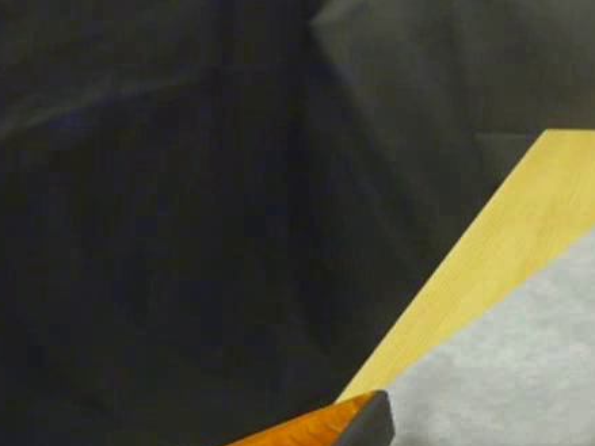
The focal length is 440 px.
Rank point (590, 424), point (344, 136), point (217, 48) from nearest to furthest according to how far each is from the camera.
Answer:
1. point (590, 424)
2. point (217, 48)
3. point (344, 136)

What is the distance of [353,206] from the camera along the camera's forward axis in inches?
28.53

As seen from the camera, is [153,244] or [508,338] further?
[153,244]

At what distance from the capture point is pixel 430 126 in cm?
67.6

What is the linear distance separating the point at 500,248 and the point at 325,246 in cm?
43.1

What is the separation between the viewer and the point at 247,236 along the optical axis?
62.2 cm

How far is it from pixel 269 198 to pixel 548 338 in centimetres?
48.7

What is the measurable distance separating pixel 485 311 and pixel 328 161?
1.613 feet

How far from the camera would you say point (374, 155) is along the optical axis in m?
0.735

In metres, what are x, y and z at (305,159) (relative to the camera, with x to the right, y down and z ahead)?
(0.010, -0.114, 0.699)

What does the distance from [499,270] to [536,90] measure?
1.418 ft

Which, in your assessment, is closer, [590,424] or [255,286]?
[590,424]

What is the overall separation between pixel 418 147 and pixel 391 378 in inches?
21.48

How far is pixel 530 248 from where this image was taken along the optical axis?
32.3cm

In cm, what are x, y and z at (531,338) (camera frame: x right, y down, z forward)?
(13.0, 7.7, 21.3)

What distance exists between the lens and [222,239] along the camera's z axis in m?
0.586

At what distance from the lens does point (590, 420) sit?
0.148 m

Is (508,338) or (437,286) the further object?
(437,286)

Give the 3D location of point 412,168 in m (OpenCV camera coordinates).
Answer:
(0.197, -0.107, 0.728)

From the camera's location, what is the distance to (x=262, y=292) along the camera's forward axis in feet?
2.151

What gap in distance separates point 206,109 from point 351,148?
27.8cm

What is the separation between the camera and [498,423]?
172 mm

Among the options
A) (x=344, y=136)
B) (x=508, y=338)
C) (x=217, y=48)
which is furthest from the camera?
(x=344, y=136)
